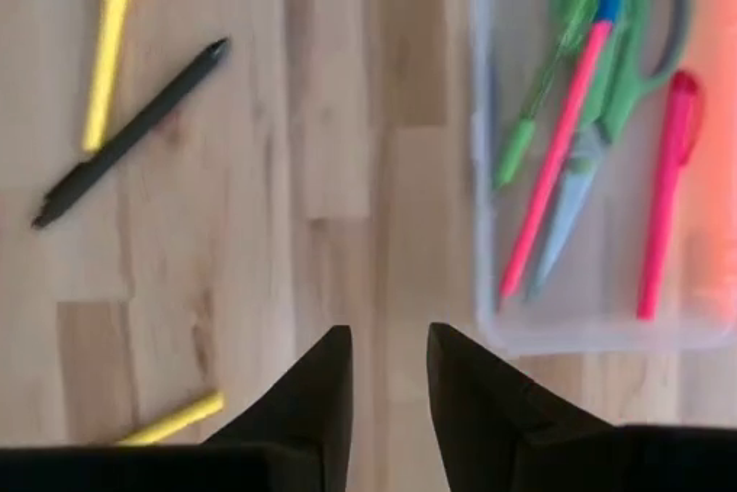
Sweeping across the image from its left edge, which of the green pen at (509, 166) or the dark grey pen at (87, 173) would the gripper draw level with first? the dark grey pen
Scanning sideways across the image, starting from which edge, right or left, would the green pen at (509, 166) turn up later? left
If I nudge the dark grey pen at (87, 173) horizontally to increase its separation from the gripper, does it move left or right? left
